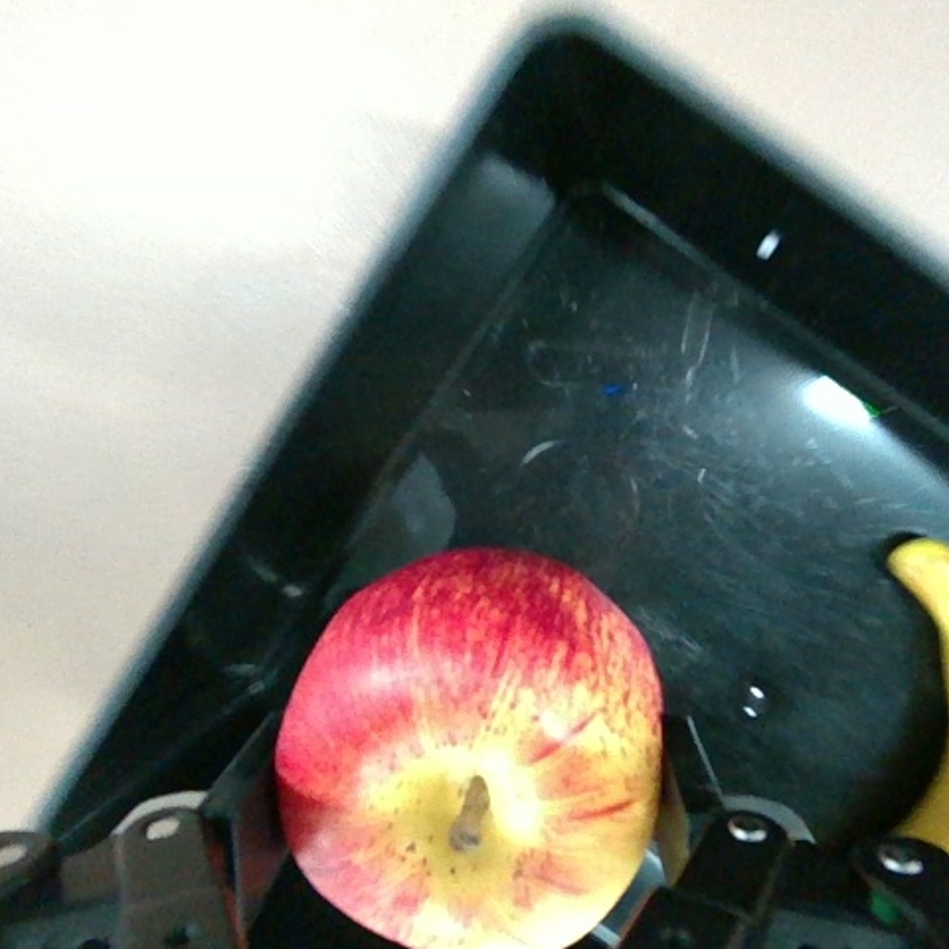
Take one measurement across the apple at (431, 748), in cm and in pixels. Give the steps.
Actual size ≈ 6.7 cm
Edge pixels: (275, 748), (661, 748)
Size in the image = 661 - 275 = 386 px
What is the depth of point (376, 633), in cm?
12.9
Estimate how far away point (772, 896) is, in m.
0.10
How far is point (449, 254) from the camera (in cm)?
18.9
